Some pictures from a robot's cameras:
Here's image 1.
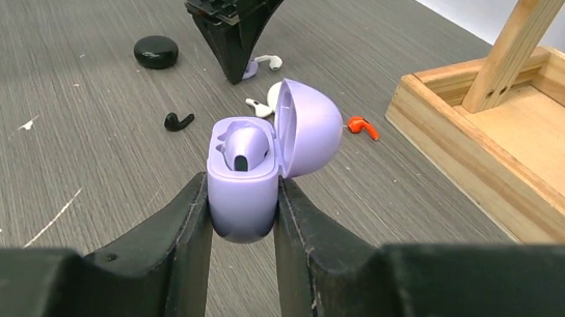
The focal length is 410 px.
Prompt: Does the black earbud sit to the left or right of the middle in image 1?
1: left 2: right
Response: 1: left

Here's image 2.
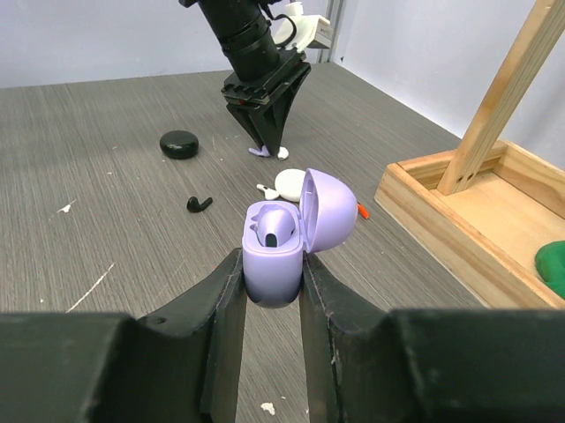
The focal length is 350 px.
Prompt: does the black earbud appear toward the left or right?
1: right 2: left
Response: 2: left

